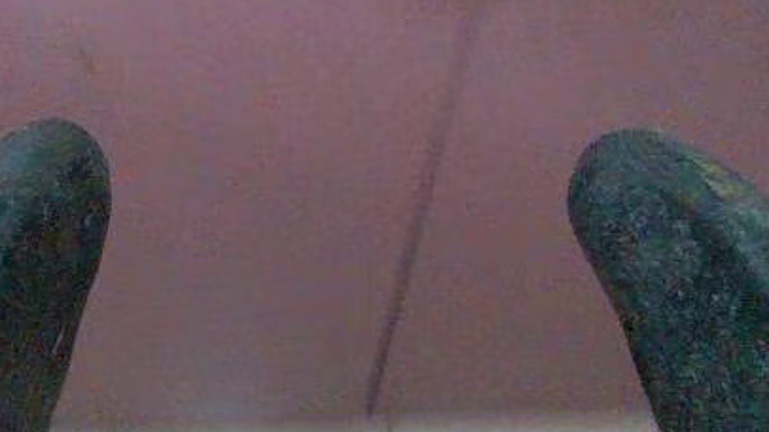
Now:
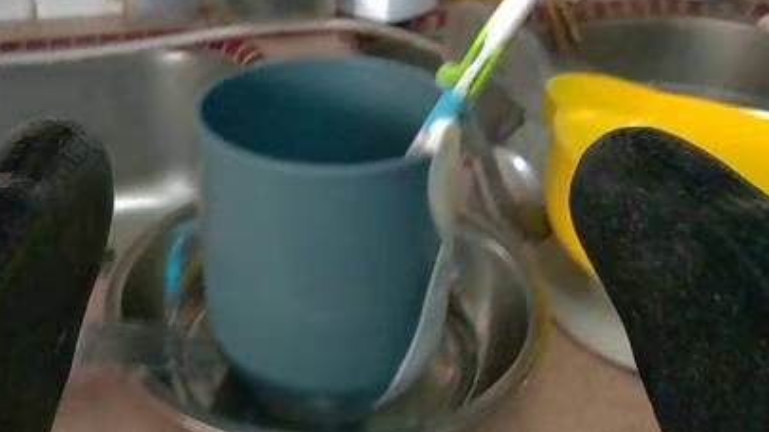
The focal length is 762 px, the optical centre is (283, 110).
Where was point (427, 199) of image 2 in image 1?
out of view
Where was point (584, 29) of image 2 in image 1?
out of view
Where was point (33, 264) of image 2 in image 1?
on the gripper
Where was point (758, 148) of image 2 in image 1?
out of view
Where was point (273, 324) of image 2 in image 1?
out of view
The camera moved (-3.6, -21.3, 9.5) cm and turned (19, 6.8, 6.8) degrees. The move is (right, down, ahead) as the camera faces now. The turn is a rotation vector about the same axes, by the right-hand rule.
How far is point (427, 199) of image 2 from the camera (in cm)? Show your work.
Match in image 1: out of view, so can't triangulate
Depth by eye ≈ 20.3 cm
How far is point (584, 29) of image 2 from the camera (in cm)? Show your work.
Match in image 1: out of view, so can't triangulate
Depth by eye ≈ 68.9 cm
